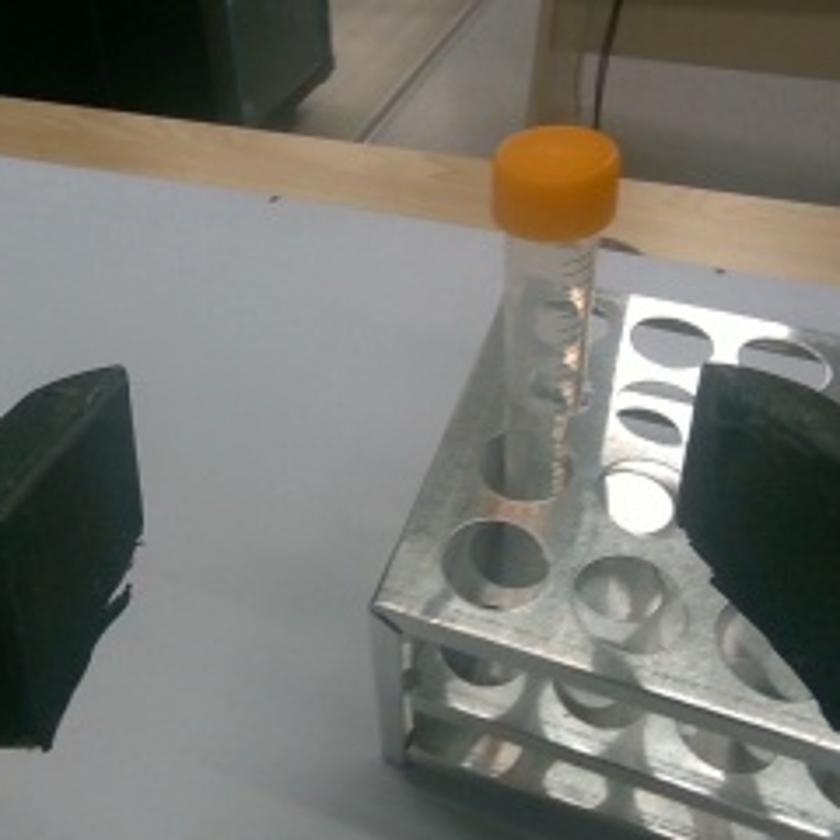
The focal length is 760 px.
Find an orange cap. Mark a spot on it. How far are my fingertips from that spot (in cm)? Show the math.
Where the fingertips would meet: pixel (416, 464), depth ≈ 11.2 cm
Orange cap: pixel (554, 166), depth ≈ 12.5 cm
Forward = object depth - fingertip depth = 12.5 - 11.2 = 1.3 cm
Right of the fingertips ≈ 2.4 cm
Down from the fingertips ≈ -4.8 cm
Total distance = √(forward² + right² + down²) = √(1.3² + 2.4² + (-4.8)²) = 5.5 cm
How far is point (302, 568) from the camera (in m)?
0.222
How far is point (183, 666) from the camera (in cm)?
20.1
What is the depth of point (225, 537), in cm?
23.0
